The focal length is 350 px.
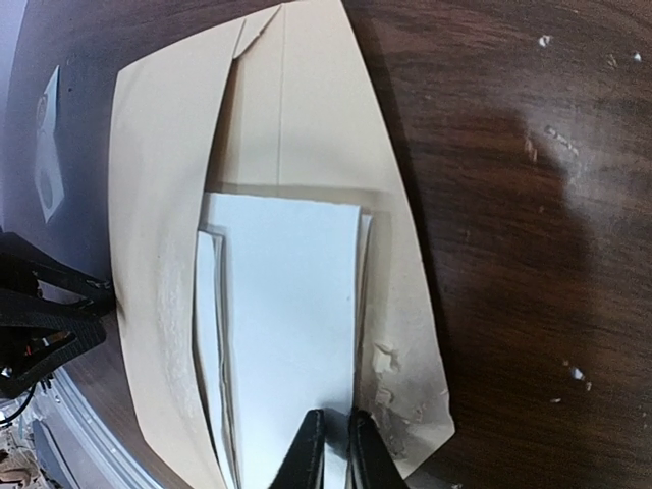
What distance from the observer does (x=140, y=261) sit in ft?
0.45

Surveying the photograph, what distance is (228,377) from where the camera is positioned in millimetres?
114

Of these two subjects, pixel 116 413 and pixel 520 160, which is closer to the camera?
pixel 520 160

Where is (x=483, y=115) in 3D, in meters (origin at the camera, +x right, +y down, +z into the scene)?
(0.033, -0.027, 0.067)

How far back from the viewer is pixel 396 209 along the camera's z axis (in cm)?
7.8

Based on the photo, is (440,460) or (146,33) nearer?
(440,460)

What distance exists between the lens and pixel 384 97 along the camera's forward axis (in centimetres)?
7.7

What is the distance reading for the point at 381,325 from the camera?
8.4 centimetres

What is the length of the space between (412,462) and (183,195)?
0.374 ft

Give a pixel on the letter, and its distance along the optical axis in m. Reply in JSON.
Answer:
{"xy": [290, 307], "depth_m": 0.094}

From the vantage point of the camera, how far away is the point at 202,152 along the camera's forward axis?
10.6 centimetres

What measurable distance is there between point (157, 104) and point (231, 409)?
0.12m

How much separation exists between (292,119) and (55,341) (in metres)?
0.16

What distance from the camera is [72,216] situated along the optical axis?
0.600 feet

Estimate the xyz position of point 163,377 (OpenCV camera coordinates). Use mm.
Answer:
(-79, 64, 142)

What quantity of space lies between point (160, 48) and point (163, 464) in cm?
23.5

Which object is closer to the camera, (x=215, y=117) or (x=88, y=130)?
(x=215, y=117)

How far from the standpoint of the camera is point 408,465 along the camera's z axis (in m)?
0.09
